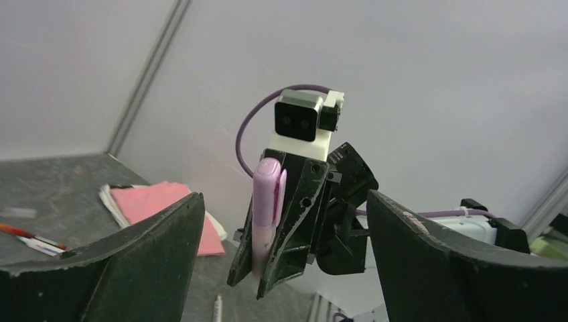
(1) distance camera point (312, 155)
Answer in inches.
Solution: From the viewpoint of this photo, point (312, 155) is 11.1 in away.
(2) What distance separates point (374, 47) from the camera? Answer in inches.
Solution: Point (374, 47) has a depth from the camera of 27.3 in.
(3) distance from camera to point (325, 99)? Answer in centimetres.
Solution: Point (325, 99) appears at a camera distance of 28.2 cm.
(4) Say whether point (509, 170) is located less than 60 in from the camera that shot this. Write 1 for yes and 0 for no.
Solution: 1
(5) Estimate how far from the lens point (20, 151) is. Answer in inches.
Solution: Measured from the camera, point (20, 151) is 24.7 in away.
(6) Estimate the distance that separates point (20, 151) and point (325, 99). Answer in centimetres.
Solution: Point (325, 99) lies at a distance from point (20, 151) of about 71.2 cm.
